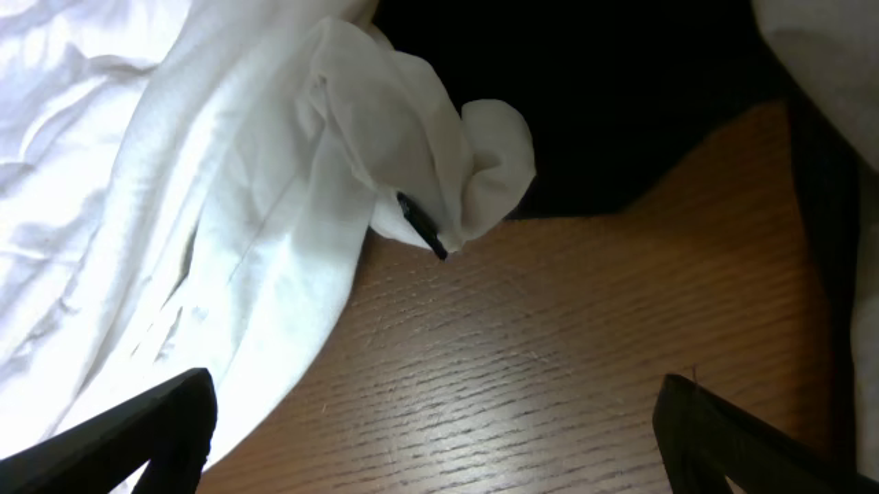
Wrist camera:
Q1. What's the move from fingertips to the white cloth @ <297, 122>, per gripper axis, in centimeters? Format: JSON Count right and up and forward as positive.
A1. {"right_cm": -3.9, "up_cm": 5.0, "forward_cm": 5.7}

